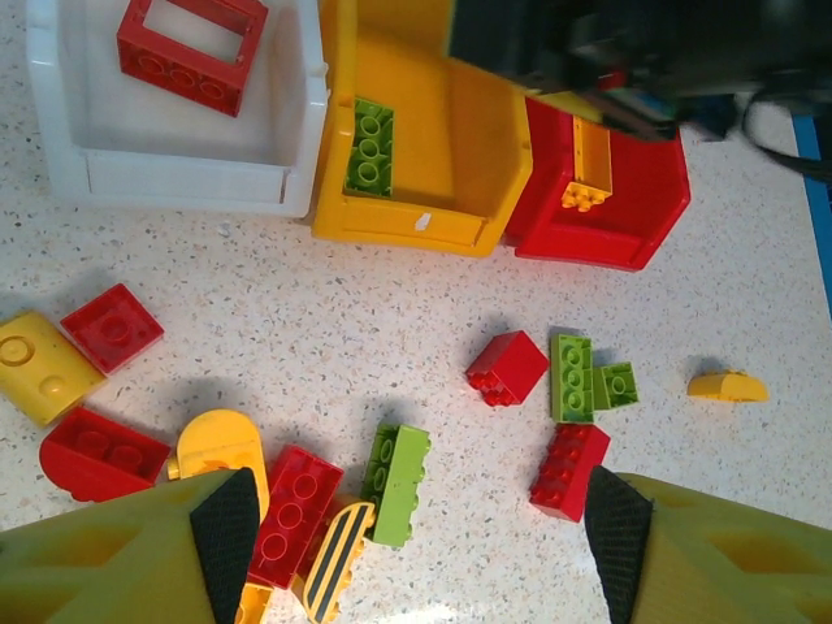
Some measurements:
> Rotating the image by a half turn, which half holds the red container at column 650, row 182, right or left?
Left.
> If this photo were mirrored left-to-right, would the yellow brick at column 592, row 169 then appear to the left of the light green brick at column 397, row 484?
Yes.
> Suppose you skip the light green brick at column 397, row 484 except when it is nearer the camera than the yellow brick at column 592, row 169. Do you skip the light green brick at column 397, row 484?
No.
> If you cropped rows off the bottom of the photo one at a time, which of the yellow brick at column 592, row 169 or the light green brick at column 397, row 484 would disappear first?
The light green brick.
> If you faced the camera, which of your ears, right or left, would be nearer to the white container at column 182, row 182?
Right.
